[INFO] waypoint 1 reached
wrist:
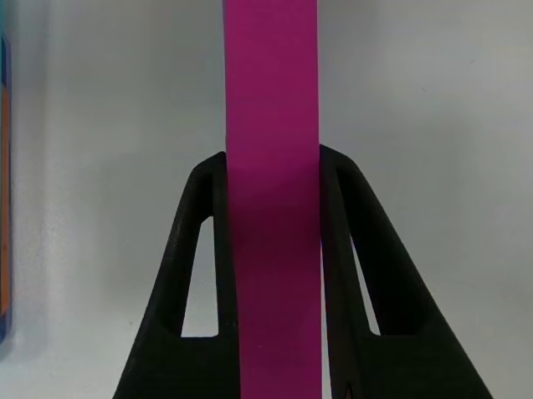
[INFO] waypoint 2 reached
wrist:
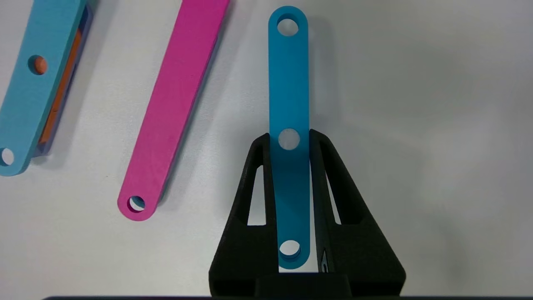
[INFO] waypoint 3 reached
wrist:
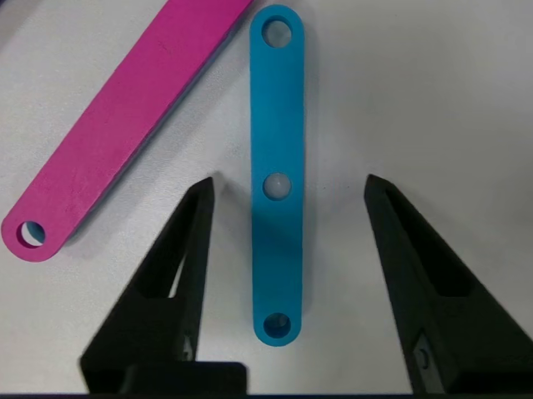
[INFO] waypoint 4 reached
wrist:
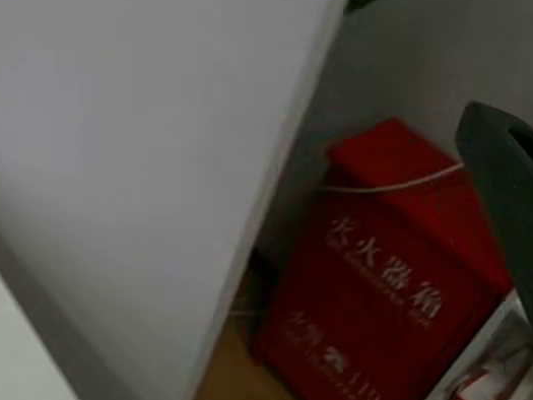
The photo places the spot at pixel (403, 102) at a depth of 121cm.
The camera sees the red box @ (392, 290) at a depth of 111cm.
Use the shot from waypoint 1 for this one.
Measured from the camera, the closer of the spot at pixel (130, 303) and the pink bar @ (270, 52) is the pink bar @ (270, 52).
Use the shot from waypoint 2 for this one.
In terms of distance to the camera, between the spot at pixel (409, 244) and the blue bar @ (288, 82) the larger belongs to the spot at pixel (409, 244).
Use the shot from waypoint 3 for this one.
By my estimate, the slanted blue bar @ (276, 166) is 12cm from the camera.
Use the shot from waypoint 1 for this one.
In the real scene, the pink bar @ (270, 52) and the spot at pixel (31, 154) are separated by 7cm, point to point.
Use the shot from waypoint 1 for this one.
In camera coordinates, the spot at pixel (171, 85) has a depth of 14cm.
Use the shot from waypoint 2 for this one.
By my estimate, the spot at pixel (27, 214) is 16cm from the camera.
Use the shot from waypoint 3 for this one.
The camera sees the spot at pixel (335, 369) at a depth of 14cm.
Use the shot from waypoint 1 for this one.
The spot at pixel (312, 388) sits 13cm from the camera.
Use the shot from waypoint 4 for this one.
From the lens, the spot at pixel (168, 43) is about 43cm away.
